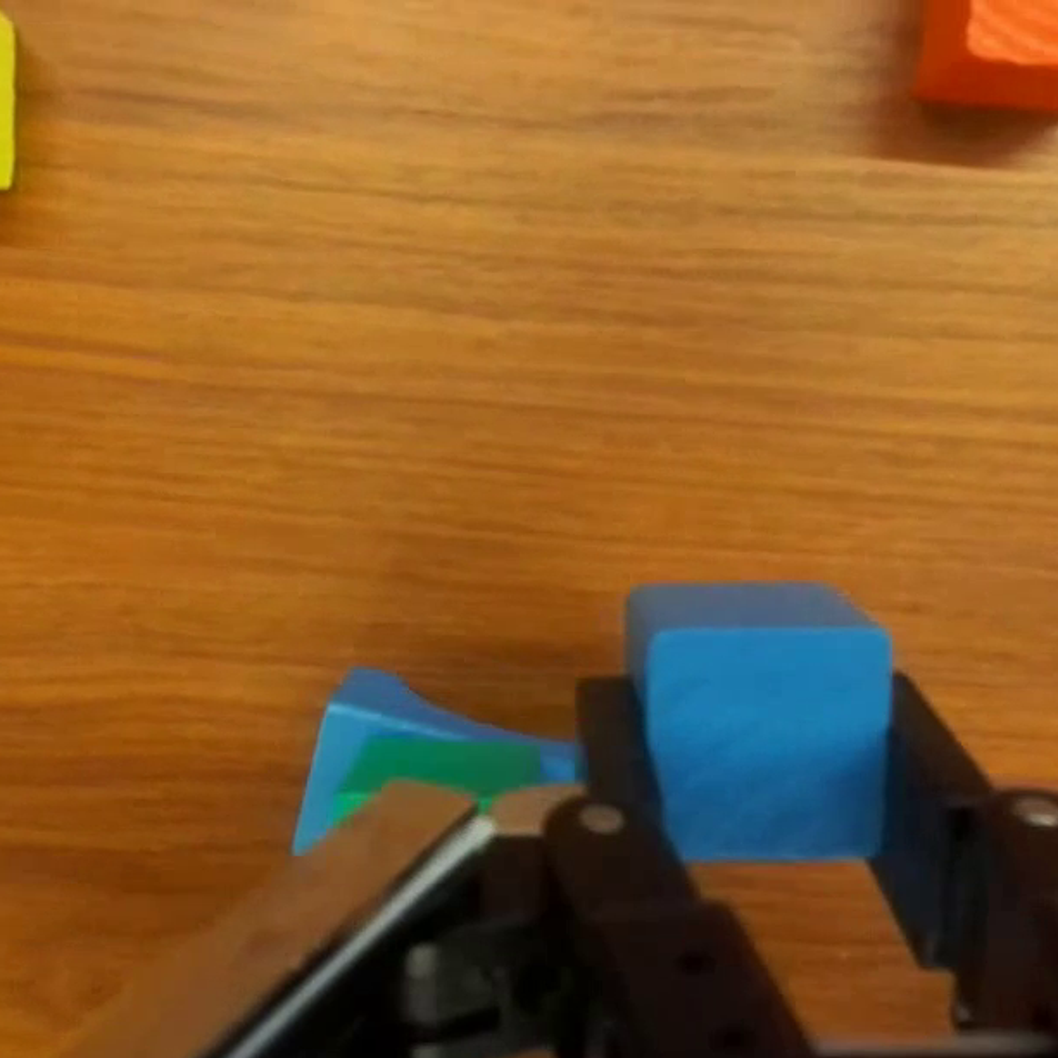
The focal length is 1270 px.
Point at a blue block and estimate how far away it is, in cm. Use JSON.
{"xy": [758, 658], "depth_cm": 15.9}
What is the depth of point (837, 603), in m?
0.175
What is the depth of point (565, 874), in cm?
11.8
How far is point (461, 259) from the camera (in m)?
0.229
